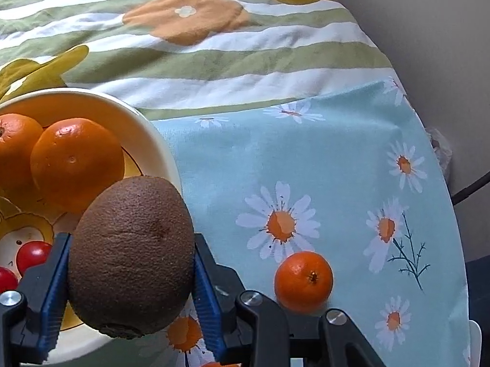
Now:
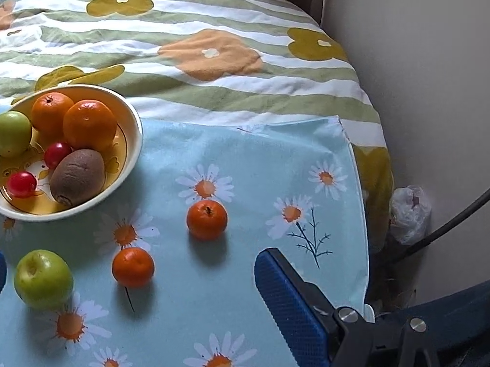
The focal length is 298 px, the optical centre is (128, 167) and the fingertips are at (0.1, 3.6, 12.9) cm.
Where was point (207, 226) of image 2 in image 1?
[313, 298]
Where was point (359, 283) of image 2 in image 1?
[459, 295]
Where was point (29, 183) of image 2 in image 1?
[8, 286]
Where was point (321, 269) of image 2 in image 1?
[424, 291]
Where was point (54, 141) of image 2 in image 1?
[25, 199]
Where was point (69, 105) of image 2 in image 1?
[36, 134]
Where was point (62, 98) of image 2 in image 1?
[20, 123]
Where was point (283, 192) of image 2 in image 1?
[371, 201]
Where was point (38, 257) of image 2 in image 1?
out of view
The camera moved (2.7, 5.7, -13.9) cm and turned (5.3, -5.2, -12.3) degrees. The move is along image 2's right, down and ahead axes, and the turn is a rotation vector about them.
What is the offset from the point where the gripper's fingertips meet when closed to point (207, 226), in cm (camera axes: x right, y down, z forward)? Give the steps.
Match in image 1: (313, 298)
Lens distortion: too large to triangulate
Depth by eye ≈ 25.6 cm
Right of the camera ≈ 7.1 cm
Down from the camera ≈ 5.3 cm
From the fingertips = (right, down, depth) − fingertips = (7.1, 5.3, 25.6) − (0.1, 3.6, 12.9) = (7.0, 1.7, 12.7) cm
Between the fingers? no
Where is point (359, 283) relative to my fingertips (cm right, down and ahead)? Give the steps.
Match in image 1: (459, 295)
Lens distortion: too large to triangulate
Depth by eye ≈ 20.3 cm
Right of the camera ≈ 22.2 cm
Down from the camera ≈ 11.1 cm
From the fingertips = (right, down, depth) − fingertips = (22.2, 11.1, 20.3) − (0.1, 3.6, 12.9) = (22.1, 7.5, 7.4) cm
Between the fingers? no
